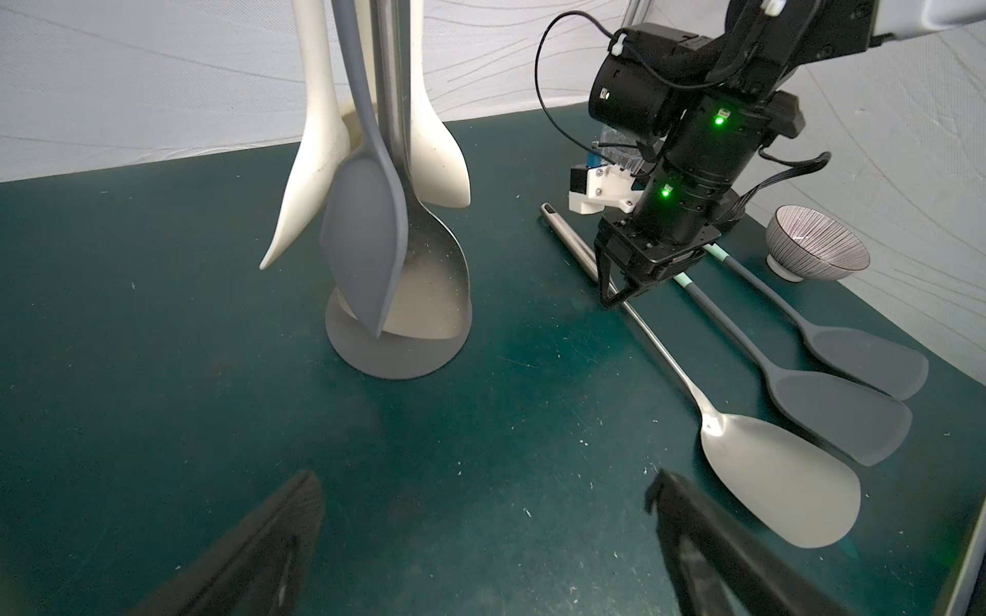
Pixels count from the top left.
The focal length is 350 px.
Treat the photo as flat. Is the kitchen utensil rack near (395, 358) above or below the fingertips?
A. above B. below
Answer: A
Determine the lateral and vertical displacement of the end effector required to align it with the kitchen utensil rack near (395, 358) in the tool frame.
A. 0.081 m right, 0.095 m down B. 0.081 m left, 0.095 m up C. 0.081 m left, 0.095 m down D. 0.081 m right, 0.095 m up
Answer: C
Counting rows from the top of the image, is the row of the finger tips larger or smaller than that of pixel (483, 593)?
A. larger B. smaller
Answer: B
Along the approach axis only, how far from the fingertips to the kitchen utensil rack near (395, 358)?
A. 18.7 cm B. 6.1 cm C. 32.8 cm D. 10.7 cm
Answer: A
